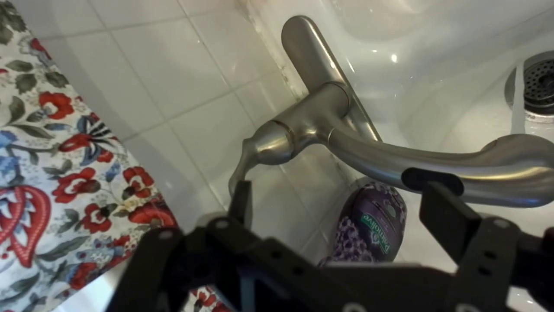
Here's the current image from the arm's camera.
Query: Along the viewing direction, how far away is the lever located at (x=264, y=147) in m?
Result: The camera is separated from the lever located at (x=264, y=147) by 0.333 meters.
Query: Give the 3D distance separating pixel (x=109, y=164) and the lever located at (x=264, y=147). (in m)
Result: distance from pixel (x=109, y=164) to the lever located at (x=264, y=147) is roughly 0.153 meters
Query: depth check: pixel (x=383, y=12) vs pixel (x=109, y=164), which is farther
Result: In terms of distance to the camera, between pixel (x=383, y=12) and pixel (x=109, y=164) the larger belongs to pixel (x=383, y=12).
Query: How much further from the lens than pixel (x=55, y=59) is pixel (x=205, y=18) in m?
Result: The distance from the camera to pixel (x=205, y=18) exceeds that to pixel (x=55, y=59) by 0.136 meters.
